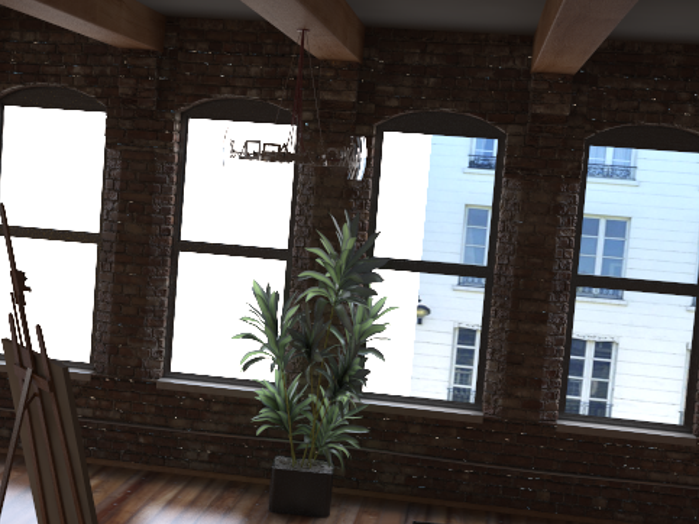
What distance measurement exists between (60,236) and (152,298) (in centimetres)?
90

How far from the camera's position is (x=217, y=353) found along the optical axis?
9658 millimetres

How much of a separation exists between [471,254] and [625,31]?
6.41 feet

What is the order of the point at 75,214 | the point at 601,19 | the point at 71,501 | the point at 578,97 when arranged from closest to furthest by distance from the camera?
1. the point at 71,501
2. the point at 601,19
3. the point at 578,97
4. the point at 75,214

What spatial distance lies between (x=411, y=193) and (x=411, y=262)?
1.67 feet

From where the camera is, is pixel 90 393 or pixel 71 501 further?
pixel 90 393

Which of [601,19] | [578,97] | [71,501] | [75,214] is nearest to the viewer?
[71,501]

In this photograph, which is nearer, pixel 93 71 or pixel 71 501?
pixel 71 501

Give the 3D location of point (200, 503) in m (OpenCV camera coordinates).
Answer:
(-1.03, 1.67, 8.81)

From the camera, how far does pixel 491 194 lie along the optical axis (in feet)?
30.9

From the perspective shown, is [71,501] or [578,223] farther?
[578,223]

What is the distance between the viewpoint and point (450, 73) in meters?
9.15

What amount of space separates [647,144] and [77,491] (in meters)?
5.67

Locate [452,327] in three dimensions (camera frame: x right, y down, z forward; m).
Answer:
(0.74, 0.48, 9.47)

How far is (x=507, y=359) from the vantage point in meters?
9.27

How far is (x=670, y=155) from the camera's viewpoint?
30.4ft

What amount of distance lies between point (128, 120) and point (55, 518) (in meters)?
4.76

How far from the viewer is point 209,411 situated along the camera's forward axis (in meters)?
9.52

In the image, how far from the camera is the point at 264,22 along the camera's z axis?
9257mm

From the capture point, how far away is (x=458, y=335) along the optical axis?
9.47 meters

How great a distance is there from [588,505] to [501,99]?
2.94 m

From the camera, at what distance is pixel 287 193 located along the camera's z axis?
9.56m

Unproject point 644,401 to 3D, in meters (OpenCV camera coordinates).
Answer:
(2.09, 1.00, 9.37)
